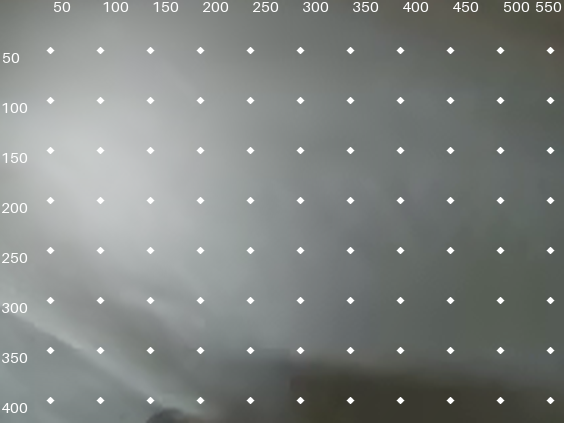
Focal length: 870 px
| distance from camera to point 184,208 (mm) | 189 |
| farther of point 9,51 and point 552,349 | point 9,51 |
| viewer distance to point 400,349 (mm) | 178 |
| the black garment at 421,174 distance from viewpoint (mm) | 173 |
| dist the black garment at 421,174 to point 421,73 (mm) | 20 |
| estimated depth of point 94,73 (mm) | 193 |
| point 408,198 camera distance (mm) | 174 |
